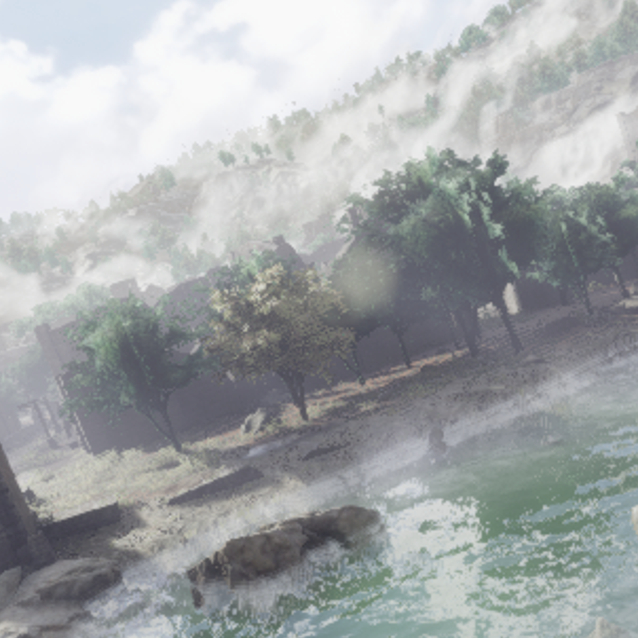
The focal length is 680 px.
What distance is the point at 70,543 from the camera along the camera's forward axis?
87.8 ft

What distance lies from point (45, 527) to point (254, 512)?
8245mm

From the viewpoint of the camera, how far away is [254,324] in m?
34.2

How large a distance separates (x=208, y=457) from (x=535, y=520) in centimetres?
1726

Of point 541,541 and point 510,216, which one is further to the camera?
point 510,216

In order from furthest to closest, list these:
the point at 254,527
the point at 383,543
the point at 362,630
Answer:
the point at 254,527, the point at 383,543, the point at 362,630

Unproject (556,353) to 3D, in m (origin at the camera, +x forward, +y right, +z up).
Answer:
(37.44, 13.68, -2.10)

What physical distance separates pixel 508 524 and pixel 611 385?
536 inches

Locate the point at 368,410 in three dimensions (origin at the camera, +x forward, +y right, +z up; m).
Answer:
(34.58, 2.69, -4.86)

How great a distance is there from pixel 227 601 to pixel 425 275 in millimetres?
25145

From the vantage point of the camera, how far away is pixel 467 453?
2752cm

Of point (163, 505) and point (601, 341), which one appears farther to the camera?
point (601, 341)

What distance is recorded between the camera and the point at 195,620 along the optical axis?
19.4m

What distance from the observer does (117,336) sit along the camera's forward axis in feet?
115

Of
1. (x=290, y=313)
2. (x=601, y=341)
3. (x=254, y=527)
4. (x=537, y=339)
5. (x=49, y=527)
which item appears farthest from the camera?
(x=537, y=339)

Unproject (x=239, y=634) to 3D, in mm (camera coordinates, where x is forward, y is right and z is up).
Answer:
(18942, -2175, -9013)

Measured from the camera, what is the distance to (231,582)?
19.5m

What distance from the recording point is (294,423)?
119 ft

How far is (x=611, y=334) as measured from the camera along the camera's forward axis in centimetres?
3757

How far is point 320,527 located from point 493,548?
5.26 metres

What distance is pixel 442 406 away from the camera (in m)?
32.9

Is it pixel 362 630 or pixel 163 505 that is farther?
pixel 163 505

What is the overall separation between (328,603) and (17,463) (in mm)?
47928
